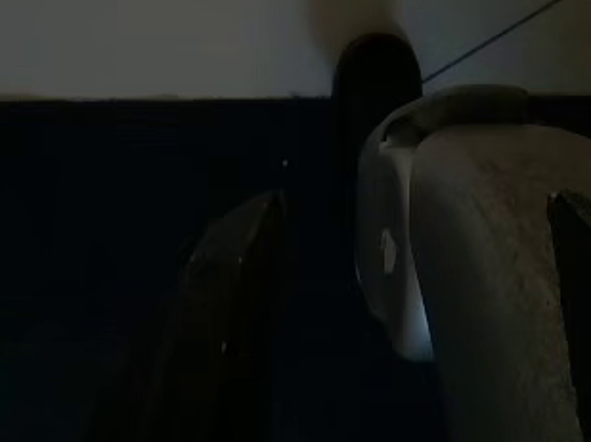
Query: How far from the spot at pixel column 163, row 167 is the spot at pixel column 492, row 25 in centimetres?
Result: 27.0 centimeters
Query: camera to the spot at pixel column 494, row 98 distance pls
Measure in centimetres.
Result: 26.2 centimeters
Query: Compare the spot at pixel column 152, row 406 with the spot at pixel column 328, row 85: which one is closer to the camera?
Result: the spot at pixel column 152, row 406
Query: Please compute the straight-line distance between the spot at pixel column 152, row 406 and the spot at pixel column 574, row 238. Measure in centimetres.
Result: 6.0 centimeters
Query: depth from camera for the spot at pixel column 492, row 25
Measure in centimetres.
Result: 56.1 centimeters
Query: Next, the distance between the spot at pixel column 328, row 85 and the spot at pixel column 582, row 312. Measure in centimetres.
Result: 49.4 centimeters
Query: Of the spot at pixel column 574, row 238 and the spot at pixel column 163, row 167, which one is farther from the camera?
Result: the spot at pixel column 163, row 167
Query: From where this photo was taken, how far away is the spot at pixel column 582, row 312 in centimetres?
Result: 9.8 centimeters
